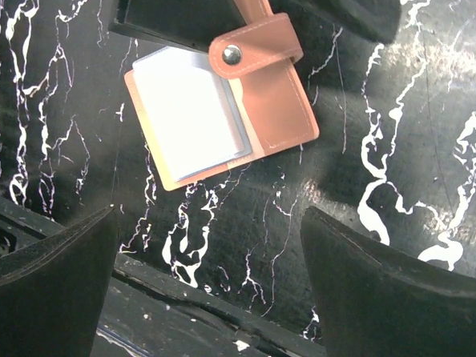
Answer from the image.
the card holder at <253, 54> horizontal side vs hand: Right
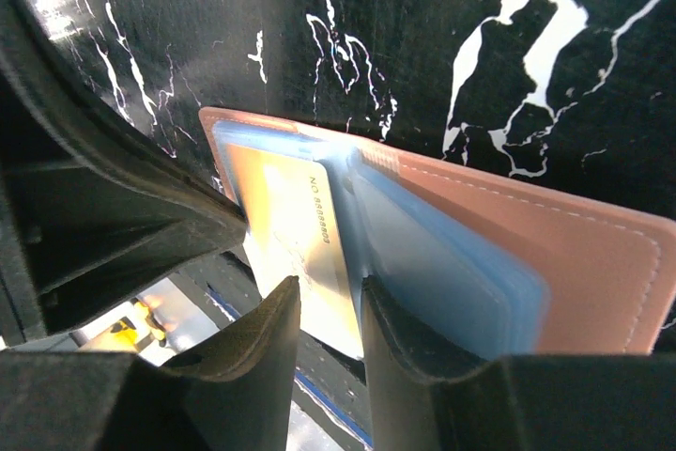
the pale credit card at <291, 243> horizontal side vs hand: Left
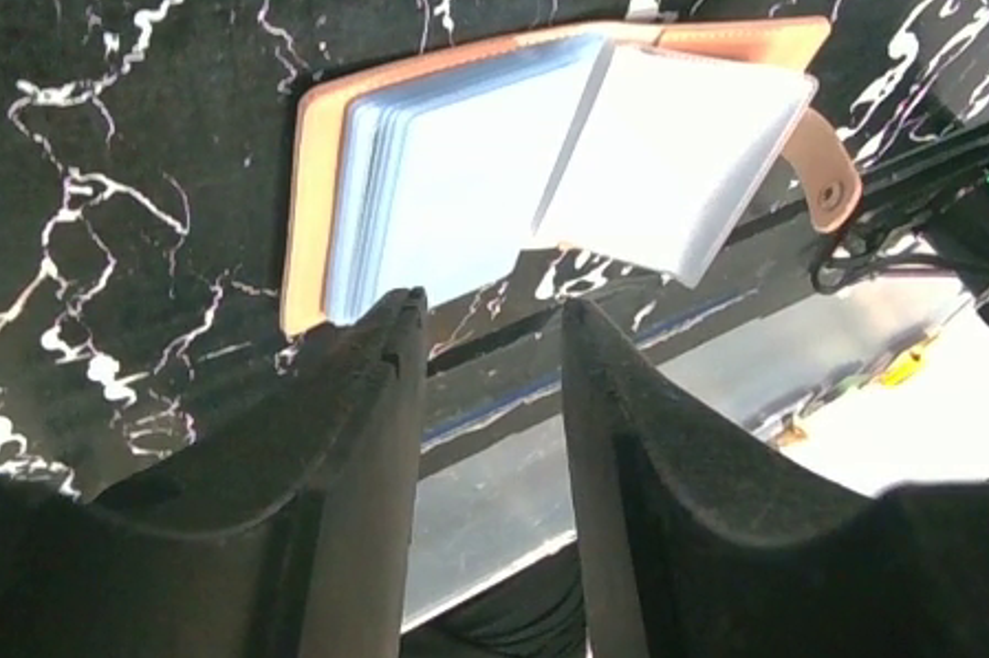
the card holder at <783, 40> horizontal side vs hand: Right
